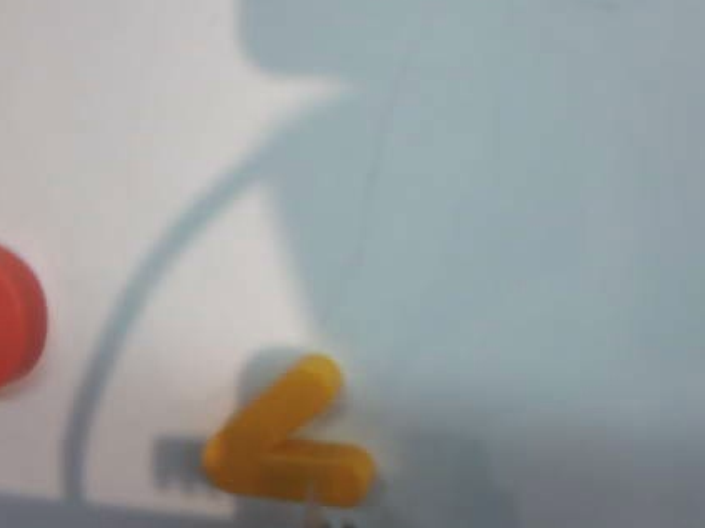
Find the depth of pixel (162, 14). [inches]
4.4 inches.
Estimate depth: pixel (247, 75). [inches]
4.4 inches.
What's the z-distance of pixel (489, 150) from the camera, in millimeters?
105 millimeters.
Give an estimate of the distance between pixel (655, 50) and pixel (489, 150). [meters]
0.025 meters.
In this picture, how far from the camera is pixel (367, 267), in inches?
4.4 inches.
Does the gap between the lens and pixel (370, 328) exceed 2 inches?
Yes.
